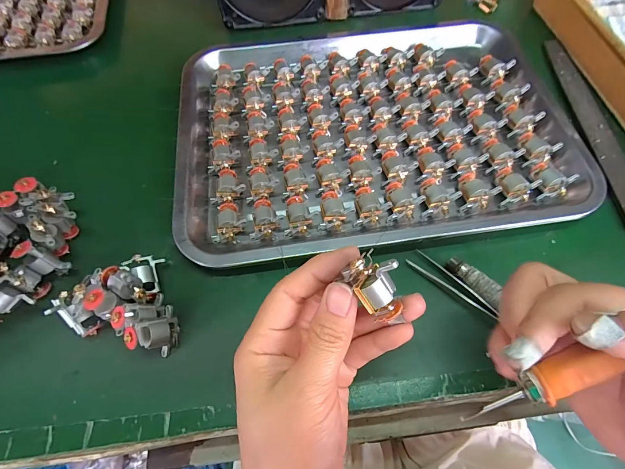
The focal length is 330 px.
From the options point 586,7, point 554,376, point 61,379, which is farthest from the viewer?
point 586,7

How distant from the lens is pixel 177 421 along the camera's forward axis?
21.2 centimetres

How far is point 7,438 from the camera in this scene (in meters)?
0.215

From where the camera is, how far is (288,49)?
376 mm

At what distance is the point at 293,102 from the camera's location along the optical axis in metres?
0.339

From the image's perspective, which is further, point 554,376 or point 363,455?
point 363,455

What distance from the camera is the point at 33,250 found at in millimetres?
250

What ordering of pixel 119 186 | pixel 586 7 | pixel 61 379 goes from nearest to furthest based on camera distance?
pixel 61 379
pixel 119 186
pixel 586 7

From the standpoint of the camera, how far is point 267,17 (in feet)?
1.341

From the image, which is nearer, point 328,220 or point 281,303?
point 281,303

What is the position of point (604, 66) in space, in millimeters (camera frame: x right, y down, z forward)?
(289, -165, 324)

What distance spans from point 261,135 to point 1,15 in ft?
1.234

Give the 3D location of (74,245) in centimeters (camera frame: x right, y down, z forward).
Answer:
(-19.3, 1.0, 28.3)

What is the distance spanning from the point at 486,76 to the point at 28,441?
19.08 inches

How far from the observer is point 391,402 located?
21.0 cm

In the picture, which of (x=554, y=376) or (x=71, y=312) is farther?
(x=71, y=312)

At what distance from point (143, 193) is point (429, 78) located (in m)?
0.297

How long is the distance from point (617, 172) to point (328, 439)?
1.075 ft

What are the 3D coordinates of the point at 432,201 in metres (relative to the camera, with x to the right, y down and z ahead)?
(0.099, -0.027, 0.270)

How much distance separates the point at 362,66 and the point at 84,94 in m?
0.300

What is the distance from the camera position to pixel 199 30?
0.451 metres

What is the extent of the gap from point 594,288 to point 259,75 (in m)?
0.335

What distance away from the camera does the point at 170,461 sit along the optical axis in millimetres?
241
